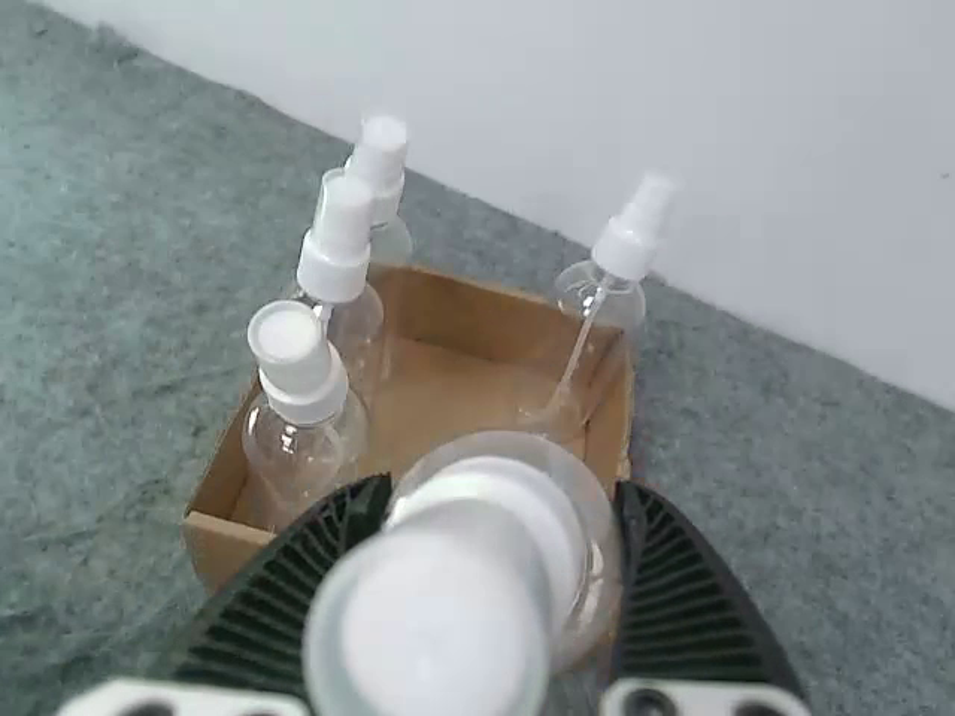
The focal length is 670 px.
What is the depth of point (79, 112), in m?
0.446
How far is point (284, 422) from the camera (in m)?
0.217
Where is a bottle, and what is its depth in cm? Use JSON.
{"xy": [306, 424], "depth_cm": 20.8}
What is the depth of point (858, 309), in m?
0.435
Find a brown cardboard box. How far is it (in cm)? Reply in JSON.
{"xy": [466, 342], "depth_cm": 37.6}
